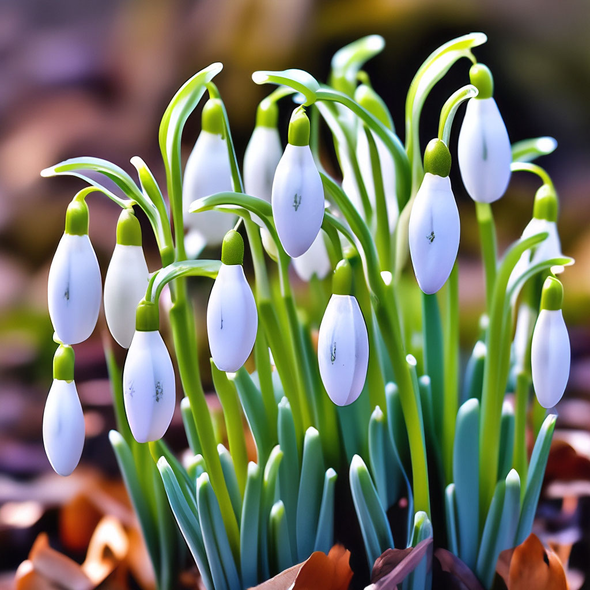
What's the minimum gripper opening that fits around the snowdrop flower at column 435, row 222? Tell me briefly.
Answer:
Something like 0.8 cm.
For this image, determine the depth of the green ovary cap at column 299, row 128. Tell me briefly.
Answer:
About 17.4 cm from the camera.
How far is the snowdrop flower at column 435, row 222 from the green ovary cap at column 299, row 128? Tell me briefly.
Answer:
Looks like 2.8 cm.
